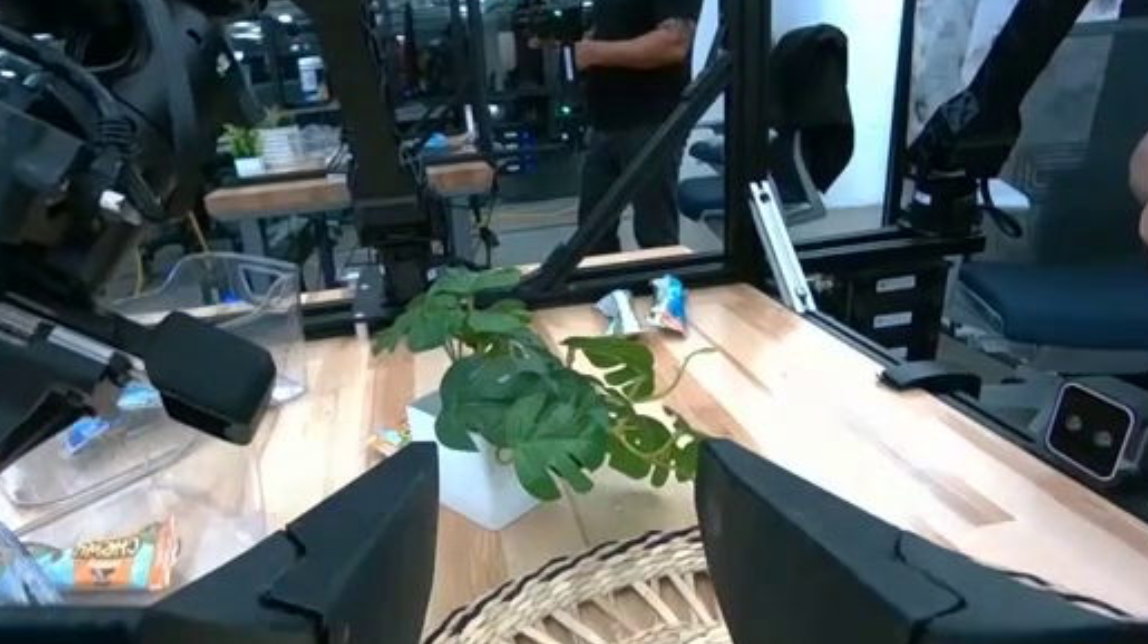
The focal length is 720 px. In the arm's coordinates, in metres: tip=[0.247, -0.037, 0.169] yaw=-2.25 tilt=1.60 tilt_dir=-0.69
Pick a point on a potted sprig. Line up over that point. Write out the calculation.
Potted sprig: at (533, 422)
Going straight down, the gripper lands: below the picture
Gap right in the picture ≈ -0.005 m
Gap up in the picture ≈ 0.208 m
Picture right, in the arm's axes = (cos(yaw), sin(yaw)) = (cos(-2.25), sin(-2.25)) = (-0.628, -0.778)
Picture up, in the arm's axes = (-sin(yaw), cos(yaw)) = (0.778, -0.628)
Move = gap right × picture right + gap up × picture up = -0.005 × (-0.628, -0.778) + 0.208 × (0.778, -0.628) = (0.165, -0.127) m
Target = tip + move = (0.247, -0.037) + (0.165, -0.127) = (0.412, -0.164) m
Distance to move = √(0.165² + (-0.127)²) = 0.208 m
Lined up before moving (within 0.02 m)? 0.208 ≥ 0.02, so no
